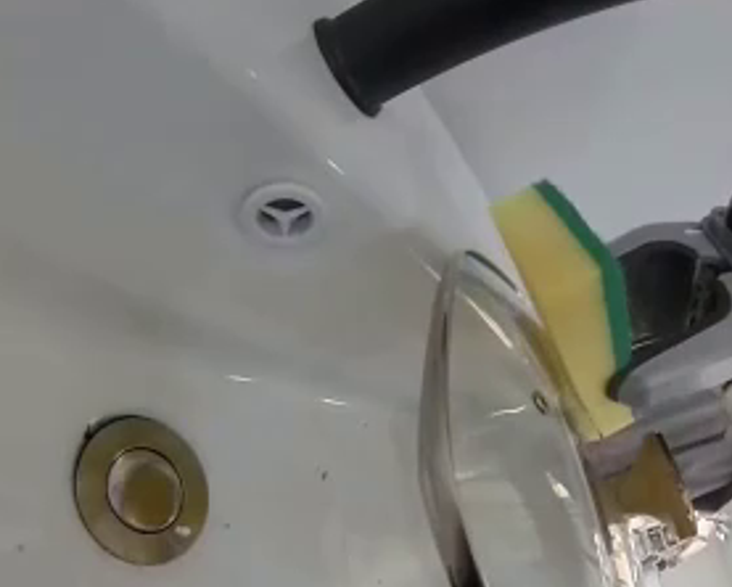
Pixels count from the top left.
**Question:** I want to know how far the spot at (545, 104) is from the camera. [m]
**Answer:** I'd estimate 0.269 m.

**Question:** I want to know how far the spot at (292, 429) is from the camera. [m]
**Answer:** I'd estimate 0.215 m.

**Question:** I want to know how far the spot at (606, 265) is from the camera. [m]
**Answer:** I'd estimate 0.133 m.

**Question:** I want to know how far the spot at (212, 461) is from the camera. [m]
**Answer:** I'd estimate 0.177 m.

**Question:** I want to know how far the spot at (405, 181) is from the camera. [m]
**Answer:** I'd estimate 0.183 m.

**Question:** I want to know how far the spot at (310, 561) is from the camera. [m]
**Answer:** I'd estimate 0.179 m.

